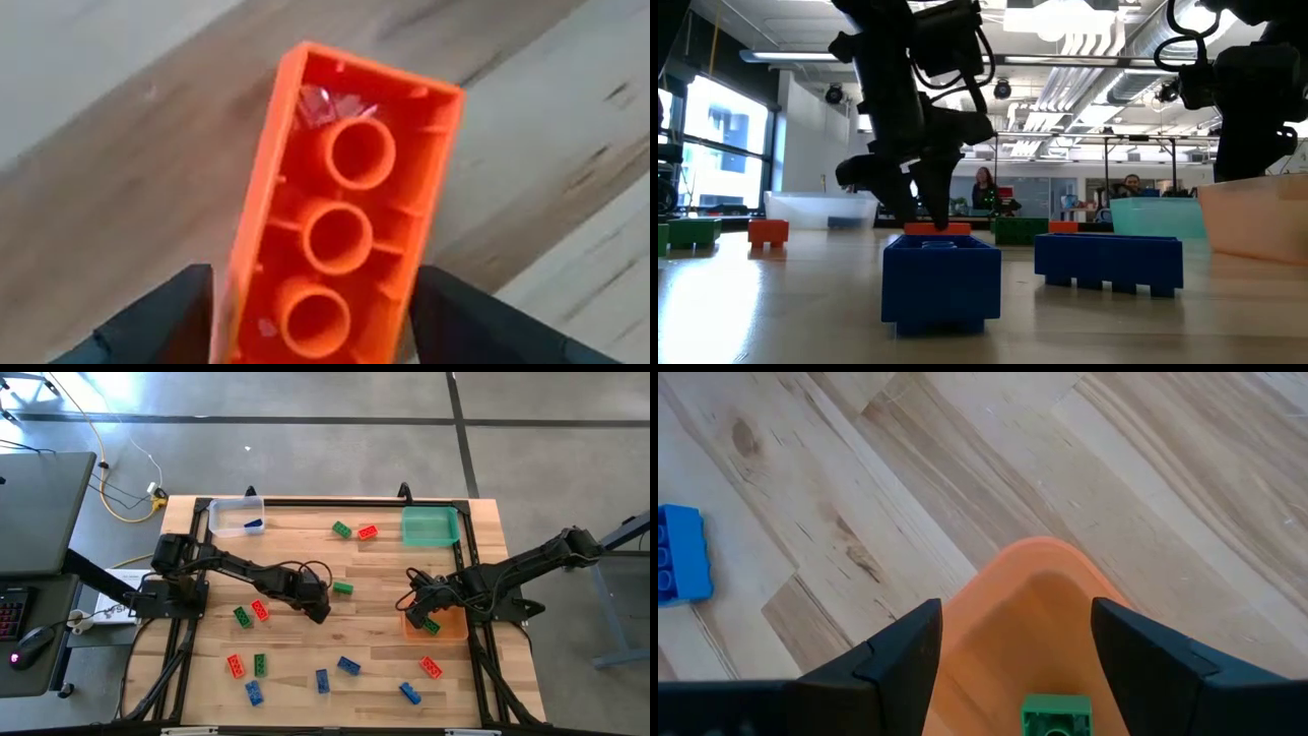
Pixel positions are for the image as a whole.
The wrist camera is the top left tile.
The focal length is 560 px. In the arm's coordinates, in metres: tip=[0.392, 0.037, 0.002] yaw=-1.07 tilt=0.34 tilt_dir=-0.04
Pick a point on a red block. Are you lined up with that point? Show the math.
Red block: at (339, 226)
Where the gripper would land: (321, 295)
Gap right in the picture ≈ 0.002 m
Gap up in the picture ≈ 0.014 m
Picture right, in the arm's axes = (cos(yaw), sin(yaw)) = (cos(-1.07), sin(-1.07)) = (0.480, -0.877)
Picture up, in the arm's axes = (-sin(yaw), cos(yaw)) = (0.877, 0.480)
Move = gap right × picture right + gap up × picture up = 0.002 × (0.480, -0.877) + 0.014 × (0.877, 0.480) = (0.013, 0.005) m
Goal = tip + move = (0.392, 0.037) + (0.013, 0.005) = (0.405, 0.042) m
Length of the move = √(0.013² + 0.005²) = 0.014 m
Lined up (within 0.02 m)? 0.014 < 0.02, so yes
